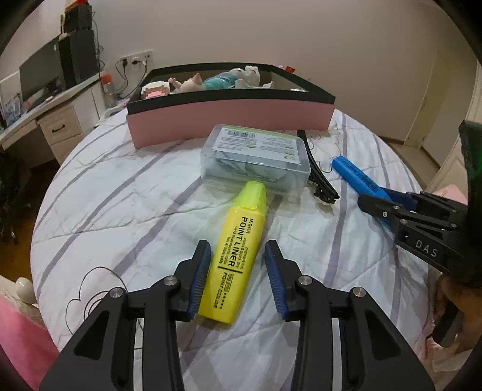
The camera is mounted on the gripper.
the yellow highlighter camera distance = 11 cm.
